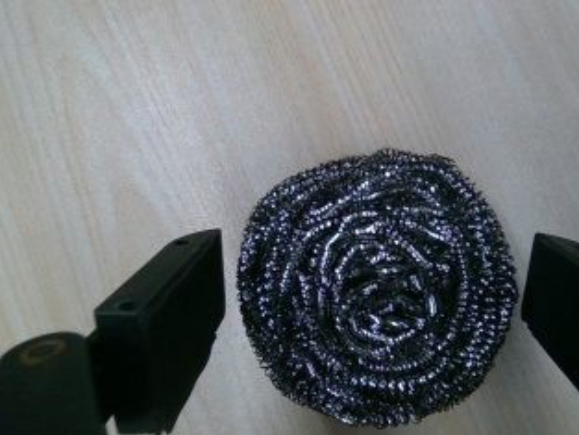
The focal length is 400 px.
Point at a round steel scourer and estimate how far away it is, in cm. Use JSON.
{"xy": [376, 285], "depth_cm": 7.6}
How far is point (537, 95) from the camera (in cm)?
11.0
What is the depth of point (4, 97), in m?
0.124
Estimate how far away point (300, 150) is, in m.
0.116
